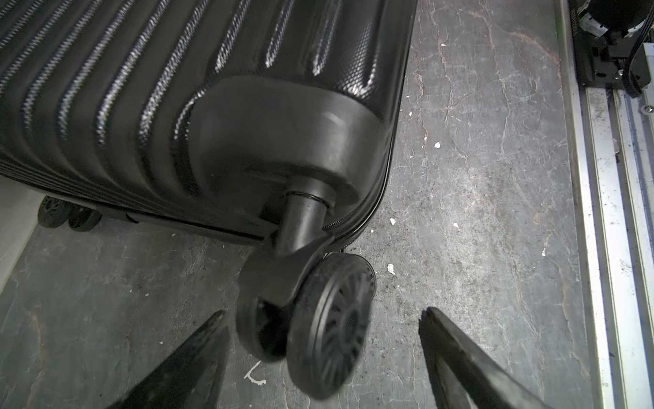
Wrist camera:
<question>Looking at the image, how far left or right of the fingertips is the black spinner wheel at (85, 217), in centimeters? Roughly is fine. Leave out the unit. Count left as positive.</question>
<answer>34</answer>
<question>Would the black spinner wheel at (85, 217) remain out ahead of the end effector after it moves 10 cm forward?</question>
<answer>Yes</answer>
